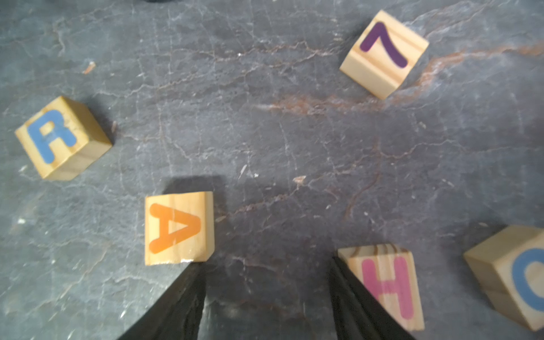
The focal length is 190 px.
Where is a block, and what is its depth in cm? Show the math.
Position in the image: (384, 54)
Edges: (359, 38), (408, 73)
Size in the image = √((408 - 359)² + (73 - 38)²) = 60 px
Actual size ≈ 3.0 cm
Distance = focal length · actual size / size in the image = 190 · 3.0 / 60 = 9.5 cm
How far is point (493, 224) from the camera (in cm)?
10.0
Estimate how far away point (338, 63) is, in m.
0.113
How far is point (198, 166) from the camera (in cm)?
10.9
